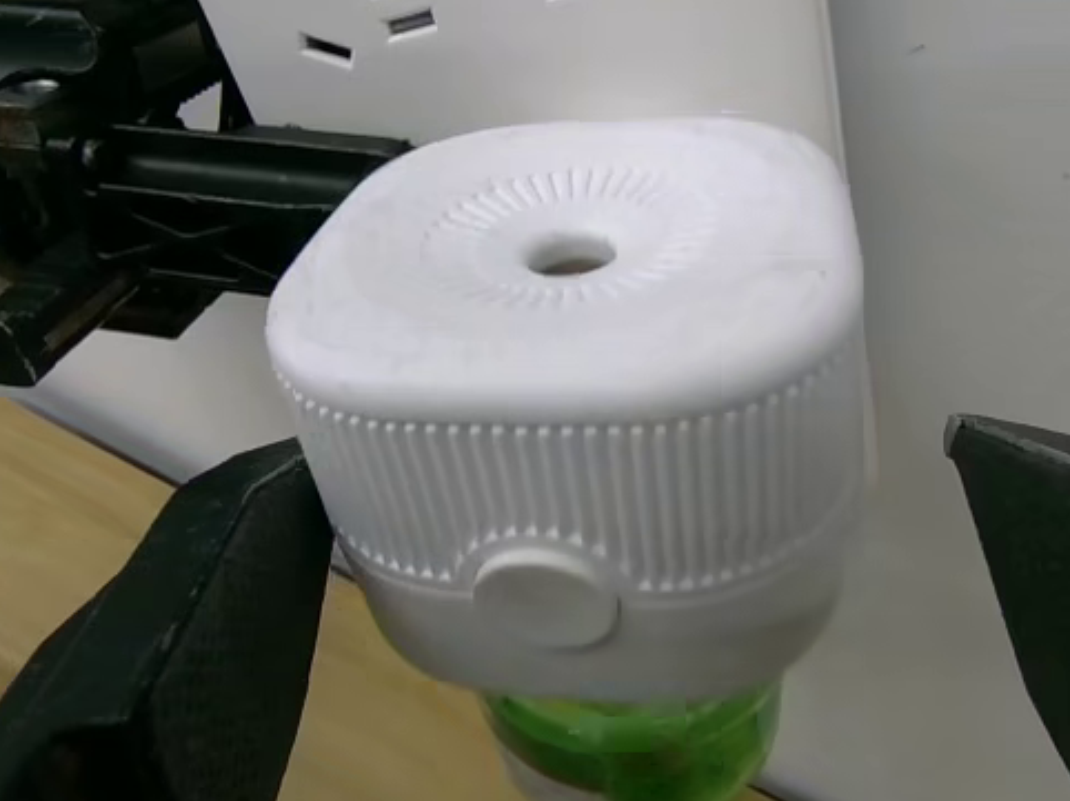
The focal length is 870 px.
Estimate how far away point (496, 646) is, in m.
0.081
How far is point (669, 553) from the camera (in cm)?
7.2
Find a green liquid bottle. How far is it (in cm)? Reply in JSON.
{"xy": [633, 755], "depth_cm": 10.1}
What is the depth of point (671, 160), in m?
0.098
